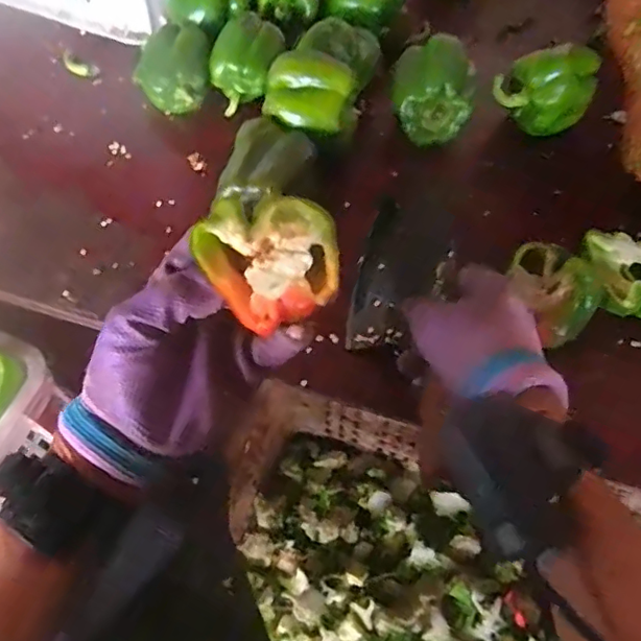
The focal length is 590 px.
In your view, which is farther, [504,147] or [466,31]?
[466,31]

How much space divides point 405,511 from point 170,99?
0.51 m

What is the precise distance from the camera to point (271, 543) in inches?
27.03

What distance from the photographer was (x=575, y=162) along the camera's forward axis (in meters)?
0.53

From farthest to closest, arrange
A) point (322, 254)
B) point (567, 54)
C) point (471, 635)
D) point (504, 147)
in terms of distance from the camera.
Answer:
point (471, 635)
point (504, 147)
point (567, 54)
point (322, 254)

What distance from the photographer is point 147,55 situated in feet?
1.72

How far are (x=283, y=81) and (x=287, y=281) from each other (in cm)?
25.8

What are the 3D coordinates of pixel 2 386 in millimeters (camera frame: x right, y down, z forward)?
(-293, 61, 540)

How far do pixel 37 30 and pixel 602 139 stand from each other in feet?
1.89

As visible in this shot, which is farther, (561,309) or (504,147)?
(504,147)

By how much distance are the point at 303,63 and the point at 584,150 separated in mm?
268

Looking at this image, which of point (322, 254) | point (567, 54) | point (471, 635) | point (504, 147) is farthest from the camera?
point (471, 635)

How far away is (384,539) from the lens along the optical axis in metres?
0.67

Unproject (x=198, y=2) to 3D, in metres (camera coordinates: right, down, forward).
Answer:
(-0.113, -0.295, 0.544)

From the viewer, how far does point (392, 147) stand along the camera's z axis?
544 millimetres

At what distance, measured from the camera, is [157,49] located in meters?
0.52

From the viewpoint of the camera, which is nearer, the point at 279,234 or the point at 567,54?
the point at 279,234

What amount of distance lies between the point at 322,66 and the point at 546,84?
19.1 cm

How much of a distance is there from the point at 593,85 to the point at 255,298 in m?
0.41

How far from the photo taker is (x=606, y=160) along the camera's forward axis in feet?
1.72

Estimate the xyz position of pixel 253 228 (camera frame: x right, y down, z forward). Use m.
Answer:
(-0.031, -0.043, 0.270)

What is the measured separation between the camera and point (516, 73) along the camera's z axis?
0.51 metres

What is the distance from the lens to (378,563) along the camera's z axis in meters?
0.67
